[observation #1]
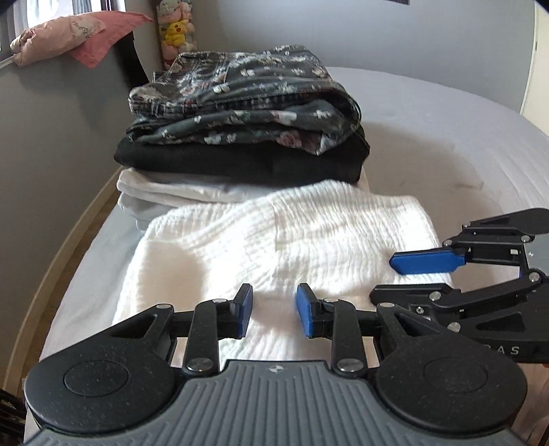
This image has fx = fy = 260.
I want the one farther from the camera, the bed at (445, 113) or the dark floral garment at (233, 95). The bed lies farther out.
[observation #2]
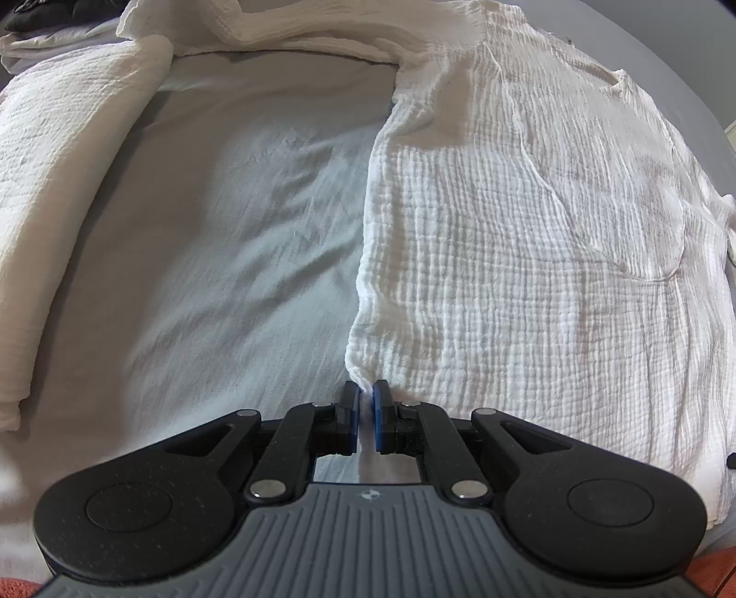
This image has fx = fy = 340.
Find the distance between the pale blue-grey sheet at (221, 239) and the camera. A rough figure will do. That's 17 cm.
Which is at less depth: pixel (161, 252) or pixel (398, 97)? Pixel (161, 252) is nearer.
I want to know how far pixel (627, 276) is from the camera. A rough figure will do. Depth: 20 cm.
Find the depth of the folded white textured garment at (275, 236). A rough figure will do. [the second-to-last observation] 19 cm.
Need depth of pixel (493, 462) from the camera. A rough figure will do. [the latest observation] Depth: 8 cm.
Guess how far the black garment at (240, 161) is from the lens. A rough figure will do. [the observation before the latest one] Its depth is about 23 cm.
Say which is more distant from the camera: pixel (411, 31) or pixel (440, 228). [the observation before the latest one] Pixel (411, 31) is farther.
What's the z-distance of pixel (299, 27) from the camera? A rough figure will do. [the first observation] Its depth is about 141 cm.
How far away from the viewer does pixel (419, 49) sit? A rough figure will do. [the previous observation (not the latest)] The camera is 137 cm from pixel (419, 49).
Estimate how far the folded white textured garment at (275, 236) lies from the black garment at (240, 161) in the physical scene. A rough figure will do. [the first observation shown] 8 cm or so.
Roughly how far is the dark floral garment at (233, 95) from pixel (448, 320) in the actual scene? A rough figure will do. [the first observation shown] Around 24 cm, point to point.
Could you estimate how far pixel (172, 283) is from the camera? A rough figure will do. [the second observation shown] 16 cm or so.
